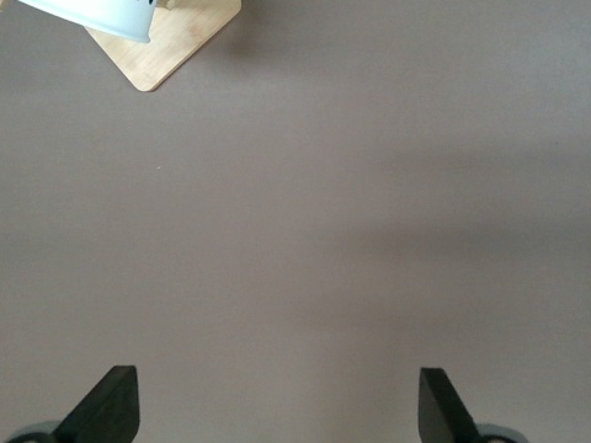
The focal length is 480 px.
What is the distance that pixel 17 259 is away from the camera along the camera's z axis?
62.9 cm

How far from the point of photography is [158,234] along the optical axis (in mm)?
610

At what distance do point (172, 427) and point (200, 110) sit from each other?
438mm

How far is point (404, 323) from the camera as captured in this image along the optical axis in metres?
0.619

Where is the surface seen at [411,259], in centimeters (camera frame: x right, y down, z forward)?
(14.7, 4.7, 59.8)

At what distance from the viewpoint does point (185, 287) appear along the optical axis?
62.5cm

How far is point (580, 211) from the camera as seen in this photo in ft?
1.875

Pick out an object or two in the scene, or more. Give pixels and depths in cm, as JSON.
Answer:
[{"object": "wooden rack", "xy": [184, 25], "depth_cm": 54.1}]

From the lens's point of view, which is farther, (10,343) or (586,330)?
(10,343)

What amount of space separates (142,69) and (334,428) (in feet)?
1.737

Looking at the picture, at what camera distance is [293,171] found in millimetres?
581

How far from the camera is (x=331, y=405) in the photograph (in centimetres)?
65.3

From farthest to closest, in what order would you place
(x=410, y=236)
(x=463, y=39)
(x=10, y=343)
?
(x=10, y=343) → (x=410, y=236) → (x=463, y=39)

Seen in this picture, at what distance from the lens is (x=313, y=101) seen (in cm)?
56.0

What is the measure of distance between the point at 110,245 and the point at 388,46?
0.422 meters

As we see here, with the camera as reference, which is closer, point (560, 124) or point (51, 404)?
point (560, 124)

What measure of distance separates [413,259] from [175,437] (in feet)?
1.364

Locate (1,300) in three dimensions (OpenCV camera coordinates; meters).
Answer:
(-0.391, 0.106, 0.644)
